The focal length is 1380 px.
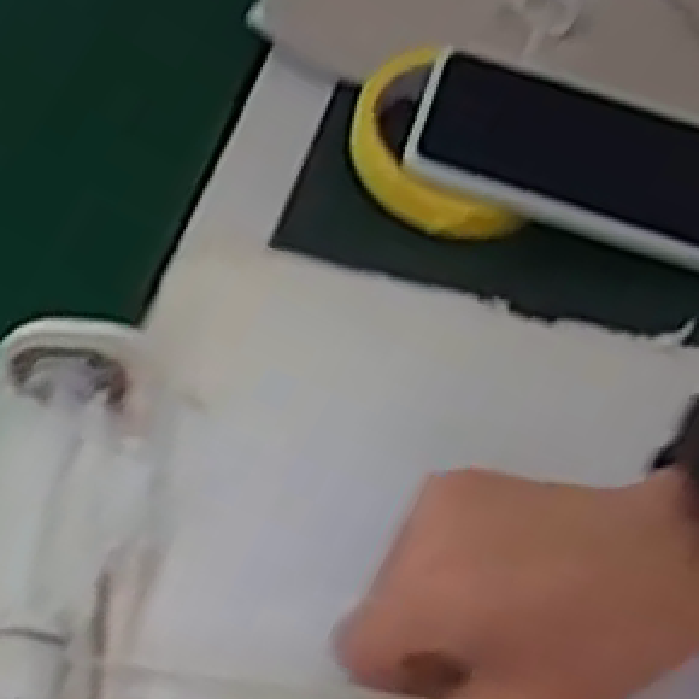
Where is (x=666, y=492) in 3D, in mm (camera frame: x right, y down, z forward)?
(90, 41, 392)

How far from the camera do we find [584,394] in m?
0.56

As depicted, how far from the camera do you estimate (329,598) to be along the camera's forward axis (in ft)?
1.64

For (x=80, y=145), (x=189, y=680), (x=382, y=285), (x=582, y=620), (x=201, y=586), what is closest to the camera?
(x=582, y=620)

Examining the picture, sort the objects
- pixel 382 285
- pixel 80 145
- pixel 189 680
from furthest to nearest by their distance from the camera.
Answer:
1. pixel 80 145
2. pixel 382 285
3. pixel 189 680

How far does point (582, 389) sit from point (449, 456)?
0.06 meters

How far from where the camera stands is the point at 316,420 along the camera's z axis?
1.925 feet

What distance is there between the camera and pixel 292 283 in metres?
0.57

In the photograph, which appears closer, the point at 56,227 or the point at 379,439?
the point at 379,439

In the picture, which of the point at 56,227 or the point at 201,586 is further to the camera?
the point at 56,227

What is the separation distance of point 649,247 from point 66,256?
0.32 m

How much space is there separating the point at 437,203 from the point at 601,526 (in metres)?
0.22

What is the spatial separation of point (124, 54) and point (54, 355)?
0.32m

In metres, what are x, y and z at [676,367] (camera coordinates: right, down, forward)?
(0.130, 0.007, 0.549)

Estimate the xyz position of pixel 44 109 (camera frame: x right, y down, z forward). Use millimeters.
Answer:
(-157, -123, 714)

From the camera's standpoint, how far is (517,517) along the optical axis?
0.39 metres

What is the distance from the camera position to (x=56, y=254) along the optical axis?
0.73 m

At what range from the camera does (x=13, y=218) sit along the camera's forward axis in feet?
2.36

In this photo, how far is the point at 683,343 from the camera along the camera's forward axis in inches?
21.54

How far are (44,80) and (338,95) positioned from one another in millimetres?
170

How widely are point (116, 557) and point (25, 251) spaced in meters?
0.33

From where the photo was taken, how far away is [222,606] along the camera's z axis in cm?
48.7

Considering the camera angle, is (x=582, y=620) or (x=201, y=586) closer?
(x=582, y=620)
